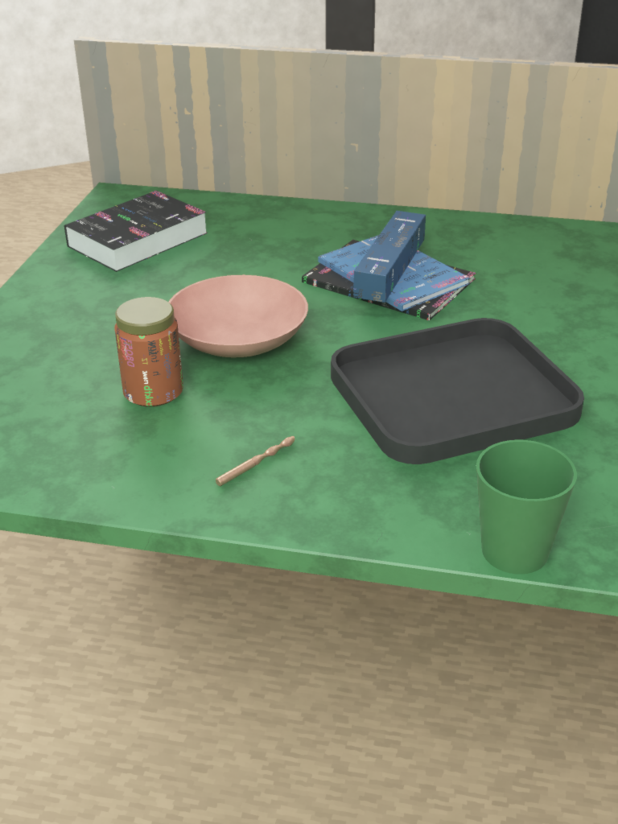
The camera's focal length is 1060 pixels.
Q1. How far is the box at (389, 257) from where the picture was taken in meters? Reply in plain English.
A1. Somewhere near 1.43 metres.

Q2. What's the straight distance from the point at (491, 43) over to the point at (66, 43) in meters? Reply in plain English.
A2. 1.70 metres

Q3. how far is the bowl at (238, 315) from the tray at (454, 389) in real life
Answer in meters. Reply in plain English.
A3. It's about 0.32 metres.

